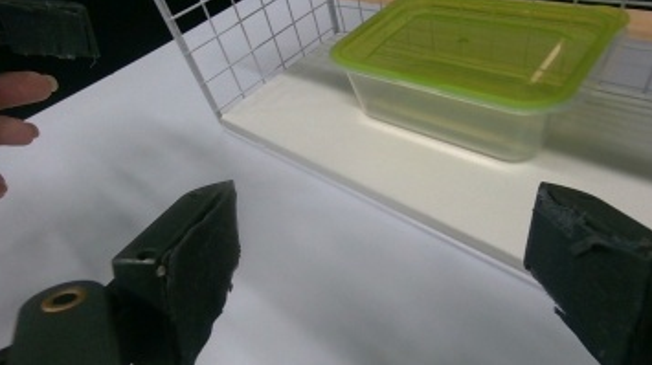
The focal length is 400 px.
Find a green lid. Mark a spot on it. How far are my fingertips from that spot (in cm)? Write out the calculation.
Where the fingertips would meet: pixel (374, 211), depth ≈ 11.2 cm
Green lid: pixel (498, 50), depth ≈ 26.9 cm
Ahead = object depth - fingertip depth = 26.9 - 11.2 = 15.7 cm
Right of the fingertips ≈ 9.7 cm
Down from the fingertips ≈ -10.0 cm
Distance = sqrt(ahead^2 + right^2 + down^2) = sqrt(15.7^2 + 9.7^2 + (-10.0)^2) = 21.0 cm
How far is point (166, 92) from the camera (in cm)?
40.8
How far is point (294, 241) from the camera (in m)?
0.24
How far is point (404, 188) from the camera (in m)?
0.23
